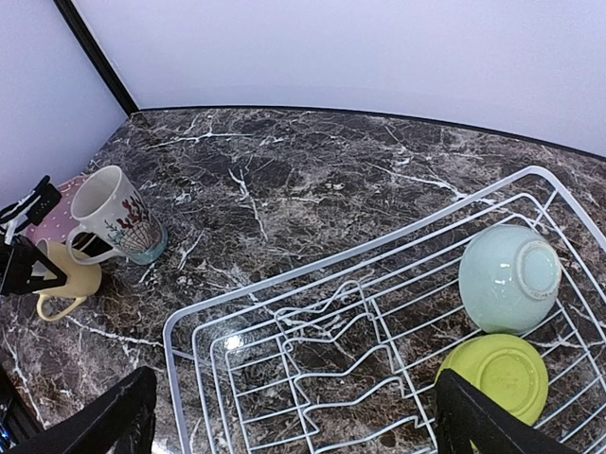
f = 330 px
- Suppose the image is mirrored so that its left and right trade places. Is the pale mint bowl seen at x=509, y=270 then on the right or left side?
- left
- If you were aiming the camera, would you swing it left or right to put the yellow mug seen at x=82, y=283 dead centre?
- left
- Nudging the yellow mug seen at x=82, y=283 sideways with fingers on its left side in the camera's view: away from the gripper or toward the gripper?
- toward the gripper
